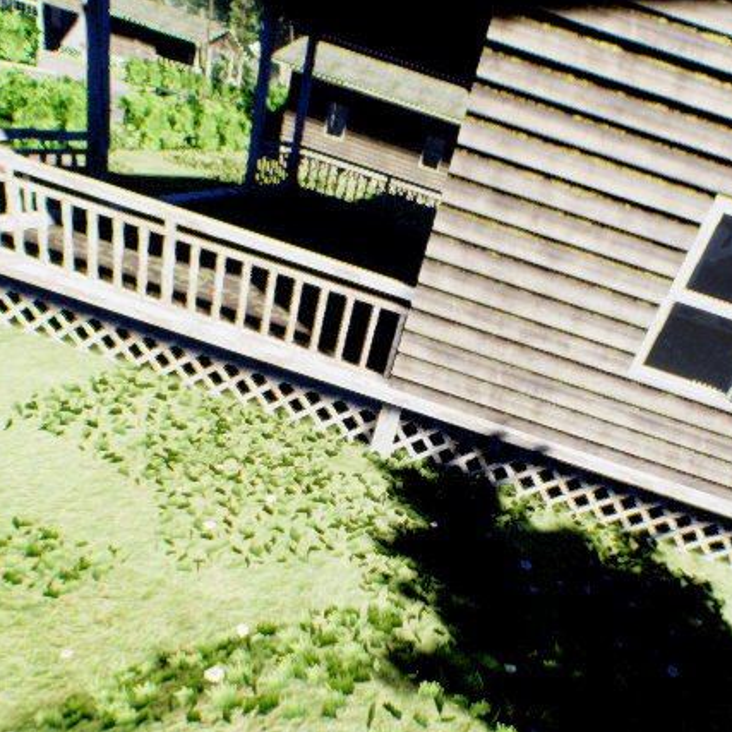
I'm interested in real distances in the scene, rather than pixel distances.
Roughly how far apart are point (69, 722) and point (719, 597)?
5.39m

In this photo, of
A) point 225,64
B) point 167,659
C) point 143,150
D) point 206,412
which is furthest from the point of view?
point 225,64

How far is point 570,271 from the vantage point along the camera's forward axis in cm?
471

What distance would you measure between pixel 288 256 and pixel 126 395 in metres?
2.17

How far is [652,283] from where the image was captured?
4.57m

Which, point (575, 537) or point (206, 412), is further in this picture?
point (206, 412)

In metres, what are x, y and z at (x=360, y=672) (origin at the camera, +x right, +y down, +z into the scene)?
(-0.02, 1.43, 2.41)

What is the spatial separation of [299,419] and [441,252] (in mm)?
2376

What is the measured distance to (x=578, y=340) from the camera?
4.88m

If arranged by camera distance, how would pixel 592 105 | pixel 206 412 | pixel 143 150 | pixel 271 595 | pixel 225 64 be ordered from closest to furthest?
1. pixel 271 595
2. pixel 592 105
3. pixel 206 412
4. pixel 143 150
5. pixel 225 64

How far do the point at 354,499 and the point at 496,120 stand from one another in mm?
3403

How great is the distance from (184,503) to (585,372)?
367 cm

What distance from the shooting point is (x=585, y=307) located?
478 cm

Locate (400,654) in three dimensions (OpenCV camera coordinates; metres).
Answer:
(0.24, 1.98, 3.56)

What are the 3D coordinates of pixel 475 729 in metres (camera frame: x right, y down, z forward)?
(0.60, 1.99, 2.74)

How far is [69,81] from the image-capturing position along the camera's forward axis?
787 inches

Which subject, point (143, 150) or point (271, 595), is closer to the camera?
point (271, 595)

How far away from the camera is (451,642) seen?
3679 millimetres

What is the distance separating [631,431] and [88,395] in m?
5.25

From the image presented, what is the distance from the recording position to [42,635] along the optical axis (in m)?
3.11

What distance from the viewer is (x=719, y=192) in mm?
4240

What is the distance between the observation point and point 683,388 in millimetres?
4761

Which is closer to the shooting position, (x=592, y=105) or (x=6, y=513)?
(x=6, y=513)
